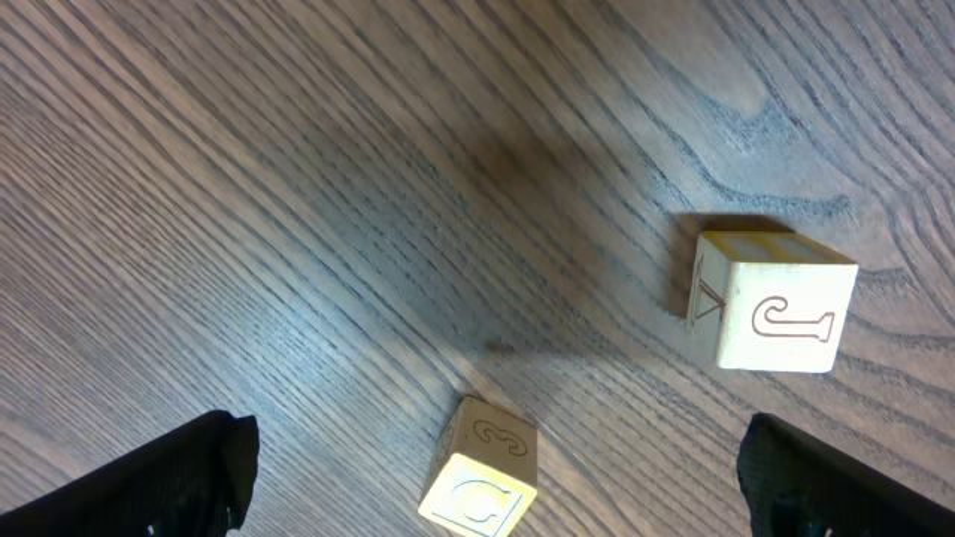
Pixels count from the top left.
Distance of the cube at [773, 282] from the gripper fingertips (cm)?
=> roughly 8.6 cm
